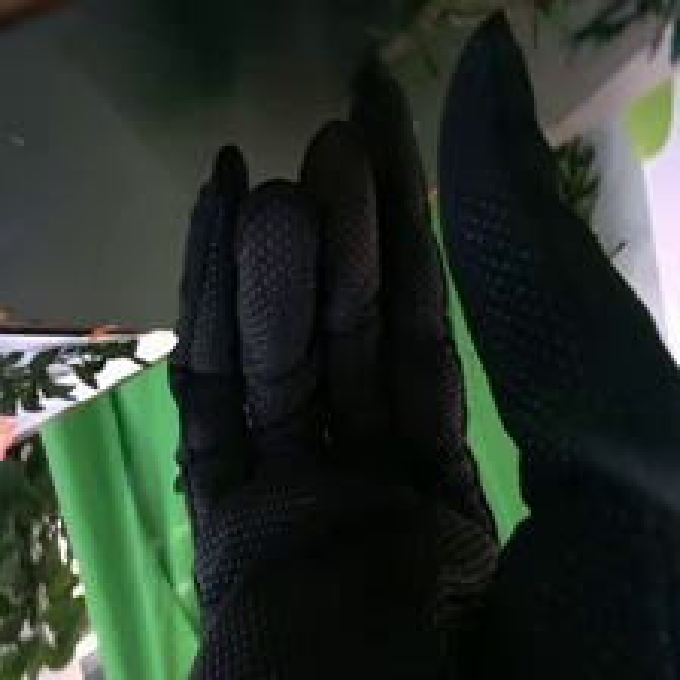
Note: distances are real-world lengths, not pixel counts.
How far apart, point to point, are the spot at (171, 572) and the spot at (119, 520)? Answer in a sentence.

The 3D distance between the spot at (171, 572) and the spot at (119, 520) comes to 0.24 m.

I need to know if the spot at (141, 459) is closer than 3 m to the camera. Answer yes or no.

Yes.

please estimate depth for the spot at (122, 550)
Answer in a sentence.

The spot at (122, 550) sits 1.40 m from the camera.

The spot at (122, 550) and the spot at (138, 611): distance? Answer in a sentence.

Going straight from the spot at (122, 550) to the spot at (138, 611) covers 0.16 m.

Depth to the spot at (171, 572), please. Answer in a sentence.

The distance from the camera to the spot at (171, 572) is 1.43 m.

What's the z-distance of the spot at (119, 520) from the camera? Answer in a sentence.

Relative to the camera, the spot at (119, 520) sits at a depth of 1.39 m.

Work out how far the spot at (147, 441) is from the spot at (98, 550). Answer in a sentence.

A string stretched from the spot at (147, 441) to the spot at (98, 550) would measure 0.30 m.

